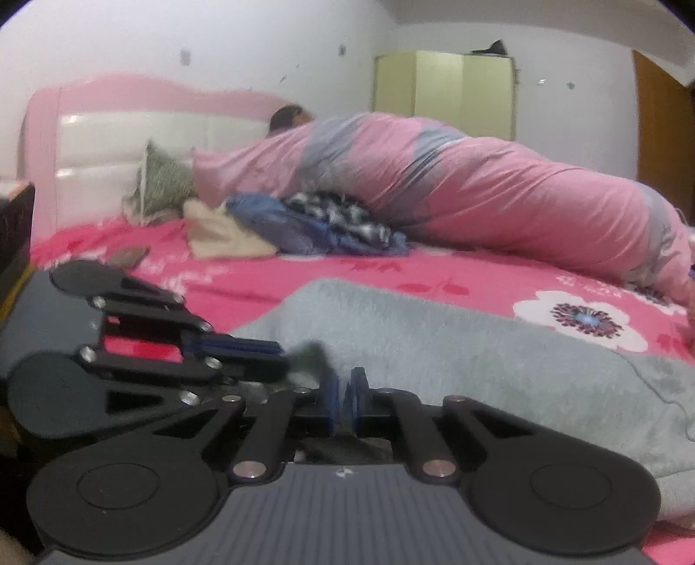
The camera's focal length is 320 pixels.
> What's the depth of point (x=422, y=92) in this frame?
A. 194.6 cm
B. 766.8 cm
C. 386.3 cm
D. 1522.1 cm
A. 194.6 cm
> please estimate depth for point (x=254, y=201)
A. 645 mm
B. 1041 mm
A. 645 mm
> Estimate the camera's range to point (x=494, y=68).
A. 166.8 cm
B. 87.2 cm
A. 166.8 cm
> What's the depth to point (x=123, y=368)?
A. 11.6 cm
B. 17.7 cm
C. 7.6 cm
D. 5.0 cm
A. 11.6 cm
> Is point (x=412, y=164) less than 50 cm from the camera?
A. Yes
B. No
B. No
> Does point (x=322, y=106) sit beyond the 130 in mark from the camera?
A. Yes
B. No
B. No
